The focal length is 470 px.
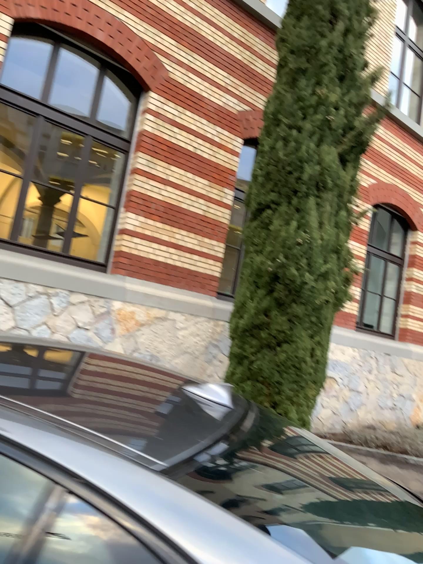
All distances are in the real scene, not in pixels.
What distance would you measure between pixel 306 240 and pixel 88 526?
4432 mm

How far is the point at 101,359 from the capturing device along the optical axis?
1.38 meters

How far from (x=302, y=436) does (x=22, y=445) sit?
0.90 metres

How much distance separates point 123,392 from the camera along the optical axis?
3.88 ft

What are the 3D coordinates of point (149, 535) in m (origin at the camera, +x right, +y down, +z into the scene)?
(-0.10, 0.43, 0.77)

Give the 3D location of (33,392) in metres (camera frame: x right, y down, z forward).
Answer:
(-0.40, 0.26, 1.05)

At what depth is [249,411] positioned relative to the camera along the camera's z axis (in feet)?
4.52

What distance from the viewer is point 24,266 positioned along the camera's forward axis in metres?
5.00

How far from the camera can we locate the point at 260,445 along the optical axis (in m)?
1.24

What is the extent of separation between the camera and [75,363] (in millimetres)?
1265

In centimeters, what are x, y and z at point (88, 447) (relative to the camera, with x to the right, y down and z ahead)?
(-23, 32, 89)

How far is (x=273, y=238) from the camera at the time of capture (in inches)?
196

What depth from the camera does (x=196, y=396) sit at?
137cm

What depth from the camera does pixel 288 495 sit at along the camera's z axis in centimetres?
125

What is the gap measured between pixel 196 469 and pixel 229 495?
83 mm
